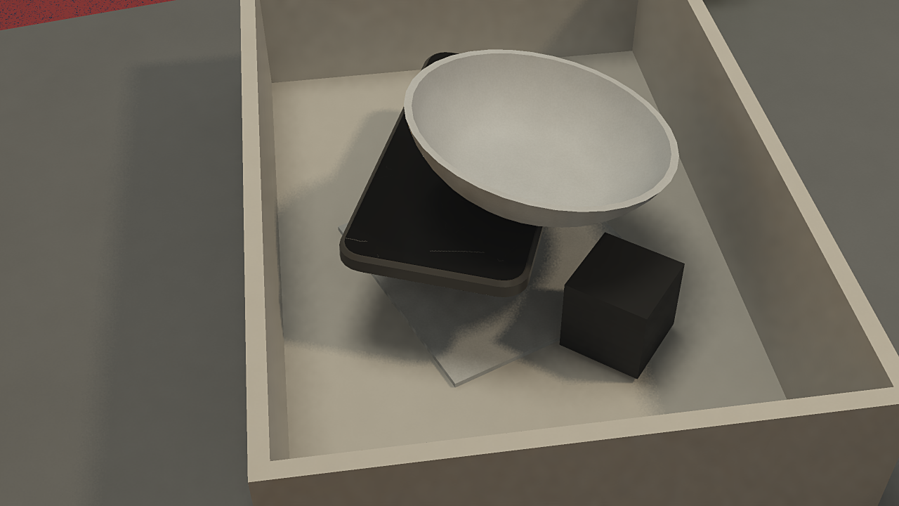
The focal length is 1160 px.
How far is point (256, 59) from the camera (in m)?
0.476
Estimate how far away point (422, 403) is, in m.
0.437
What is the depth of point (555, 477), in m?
0.346
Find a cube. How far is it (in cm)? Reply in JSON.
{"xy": [620, 304], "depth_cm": 42.4}
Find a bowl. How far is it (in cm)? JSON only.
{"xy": [539, 137], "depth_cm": 47.9}
